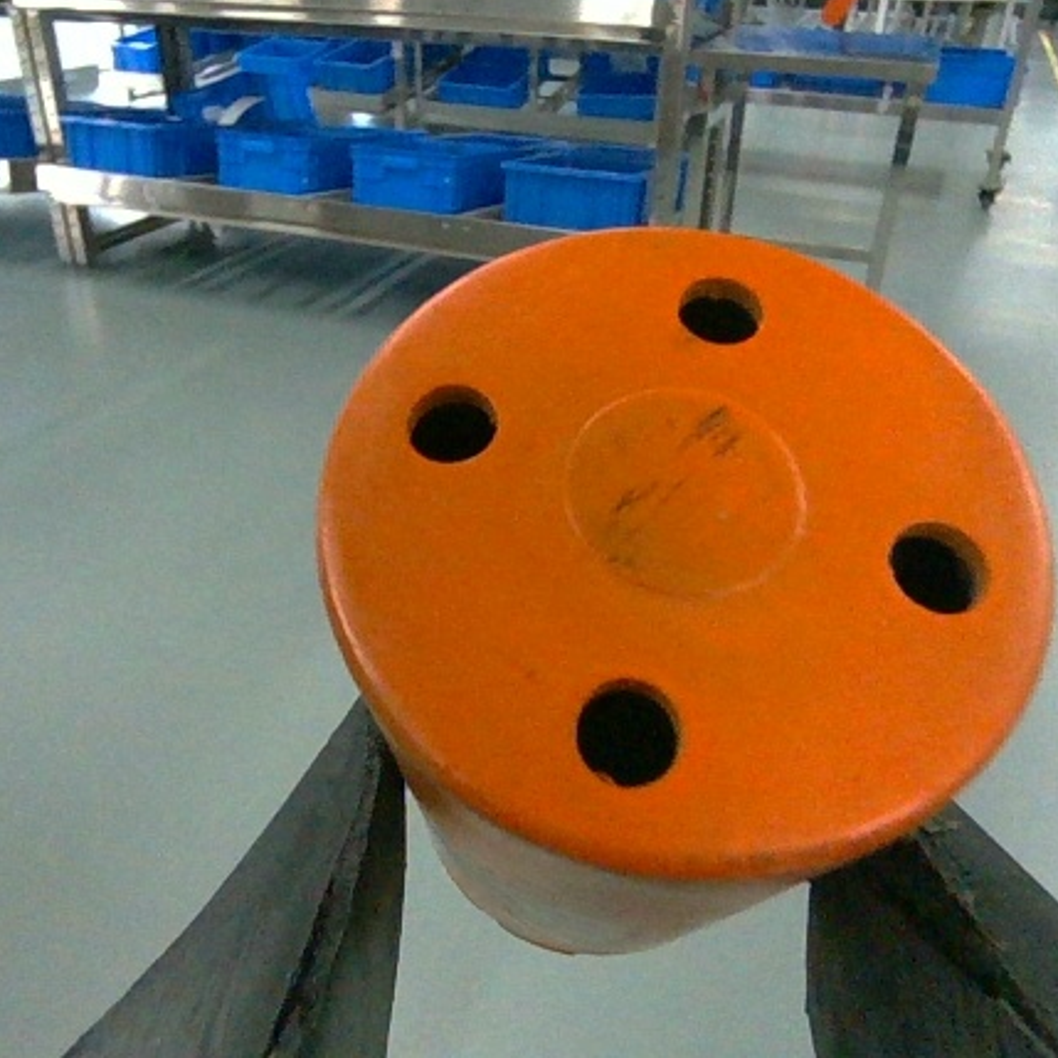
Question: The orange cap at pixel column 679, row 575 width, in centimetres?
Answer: 4.8

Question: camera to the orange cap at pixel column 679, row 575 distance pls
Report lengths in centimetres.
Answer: 6.2

